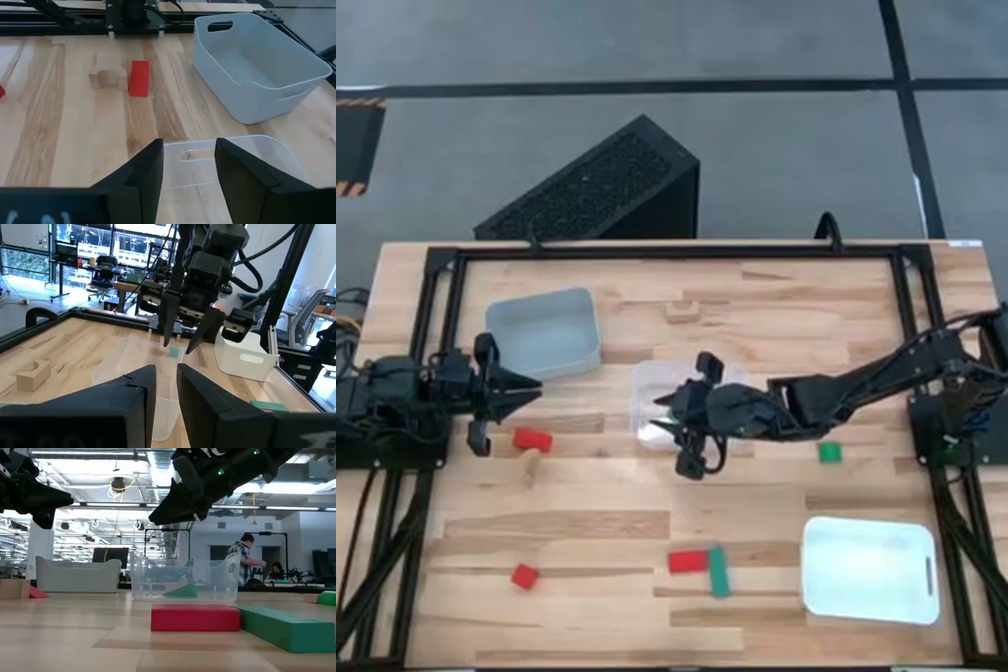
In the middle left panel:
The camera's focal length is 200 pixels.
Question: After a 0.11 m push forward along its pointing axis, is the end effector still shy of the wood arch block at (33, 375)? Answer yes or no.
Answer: yes

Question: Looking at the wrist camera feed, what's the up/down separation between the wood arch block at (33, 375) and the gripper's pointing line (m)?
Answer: down: 0.126 m

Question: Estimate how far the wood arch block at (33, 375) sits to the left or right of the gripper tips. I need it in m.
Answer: left: 0.210 m

